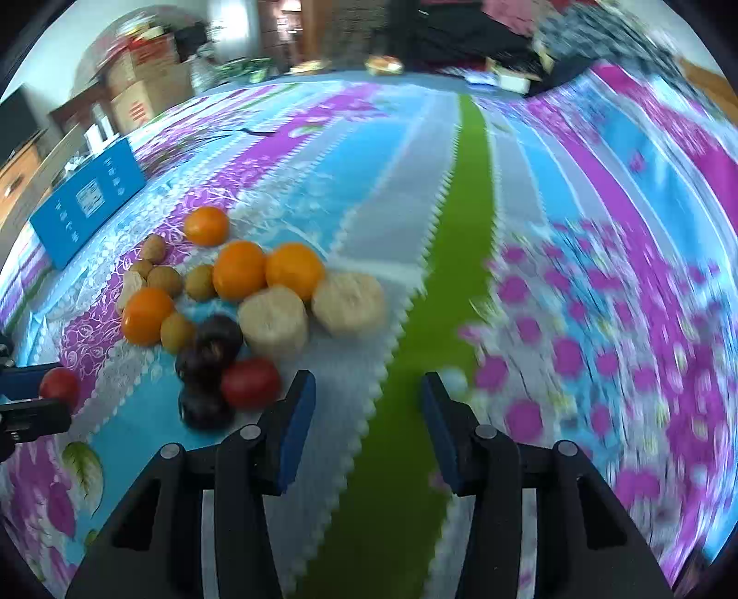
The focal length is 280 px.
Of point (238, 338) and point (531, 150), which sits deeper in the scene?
point (531, 150)
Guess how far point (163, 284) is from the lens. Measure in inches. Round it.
6
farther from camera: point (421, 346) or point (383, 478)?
point (421, 346)
